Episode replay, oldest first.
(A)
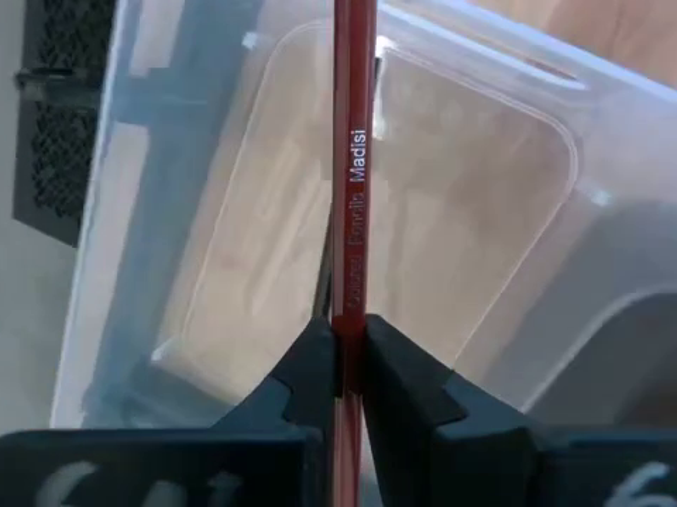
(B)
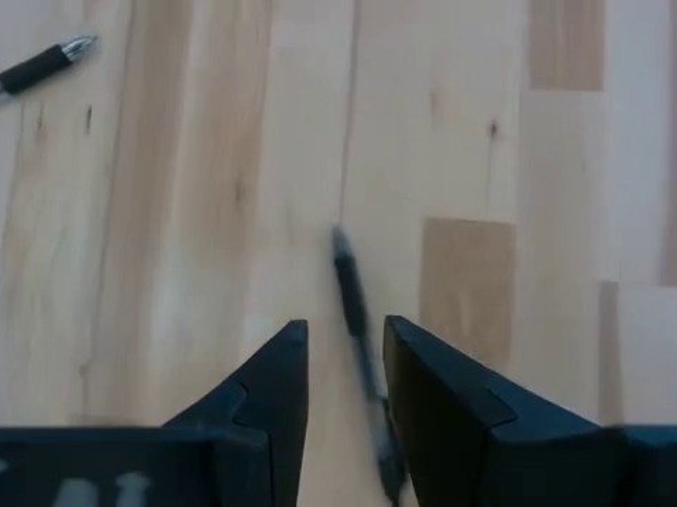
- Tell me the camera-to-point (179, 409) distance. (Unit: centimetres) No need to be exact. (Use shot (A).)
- 22 cm.
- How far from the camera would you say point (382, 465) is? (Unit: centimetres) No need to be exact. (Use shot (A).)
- 8 cm.
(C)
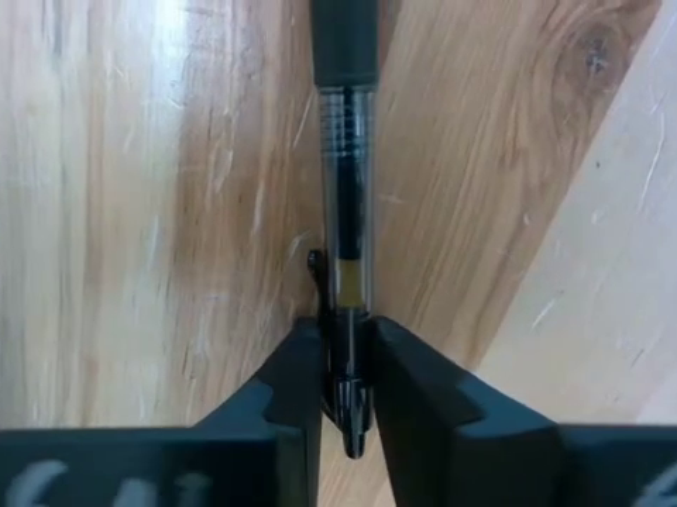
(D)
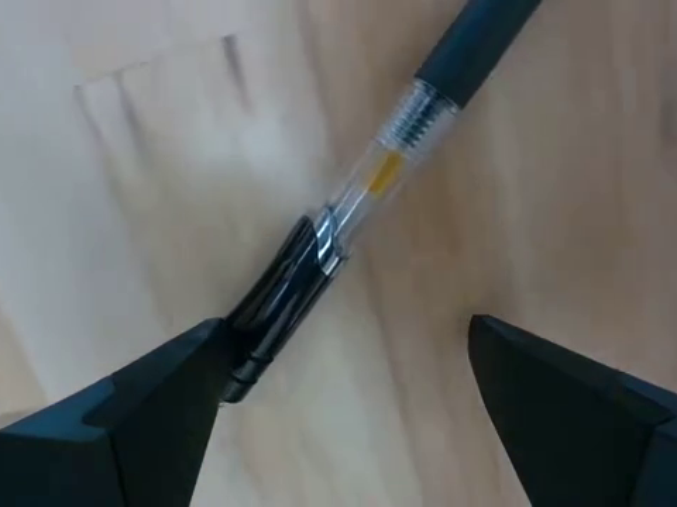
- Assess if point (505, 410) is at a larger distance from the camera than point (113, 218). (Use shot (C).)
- No.
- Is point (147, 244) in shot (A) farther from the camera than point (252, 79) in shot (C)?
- Yes.
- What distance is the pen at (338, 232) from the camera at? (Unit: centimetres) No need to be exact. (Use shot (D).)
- 9 cm.
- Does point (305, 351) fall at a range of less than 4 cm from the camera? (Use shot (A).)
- No.
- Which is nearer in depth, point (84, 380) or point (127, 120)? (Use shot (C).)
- Point (127, 120).
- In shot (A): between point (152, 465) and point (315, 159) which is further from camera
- Point (315, 159).
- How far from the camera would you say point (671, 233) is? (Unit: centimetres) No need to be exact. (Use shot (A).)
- 17 cm.
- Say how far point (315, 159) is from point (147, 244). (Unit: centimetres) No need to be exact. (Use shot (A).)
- 10 cm.
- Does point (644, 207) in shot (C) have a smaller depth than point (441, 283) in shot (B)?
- Yes.
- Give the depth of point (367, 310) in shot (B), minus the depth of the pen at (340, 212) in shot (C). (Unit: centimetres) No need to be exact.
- 14 cm.
